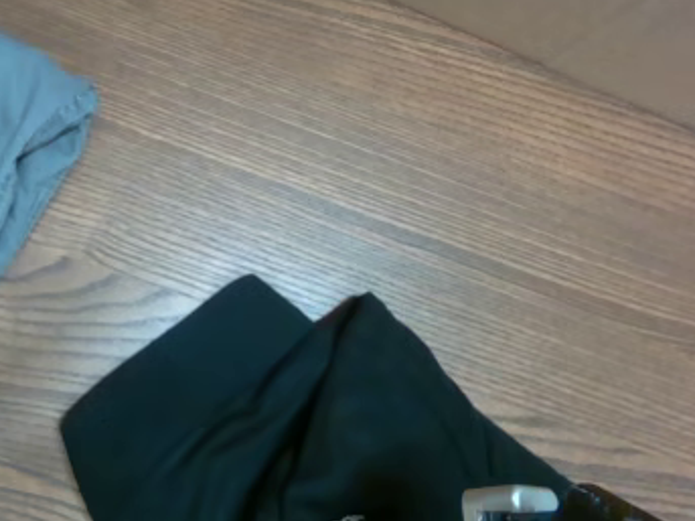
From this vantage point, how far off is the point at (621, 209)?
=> about 52.6 centimeters
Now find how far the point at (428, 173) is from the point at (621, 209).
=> about 15.7 centimeters
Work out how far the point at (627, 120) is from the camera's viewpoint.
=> about 54.7 centimeters
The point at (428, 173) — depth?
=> about 47.3 centimeters
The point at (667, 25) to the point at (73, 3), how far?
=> about 38.0 centimeters
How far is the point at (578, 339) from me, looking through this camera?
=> about 48.7 centimeters
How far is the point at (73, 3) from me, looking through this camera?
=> about 40.5 centimeters
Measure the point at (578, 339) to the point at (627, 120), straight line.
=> about 18.2 centimeters
